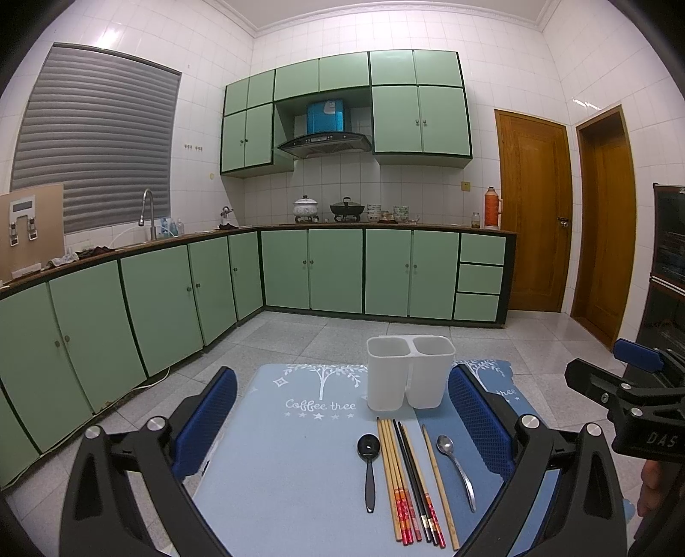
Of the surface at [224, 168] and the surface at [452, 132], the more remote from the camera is the surface at [224, 168].
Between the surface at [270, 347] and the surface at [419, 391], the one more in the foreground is the surface at [419, 391].
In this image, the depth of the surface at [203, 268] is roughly 5 ft.
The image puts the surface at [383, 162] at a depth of 7 ft.
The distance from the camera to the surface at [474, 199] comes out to 7 ft.
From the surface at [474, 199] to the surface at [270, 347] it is 7 ft.
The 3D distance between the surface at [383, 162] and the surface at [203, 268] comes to 6 ft.
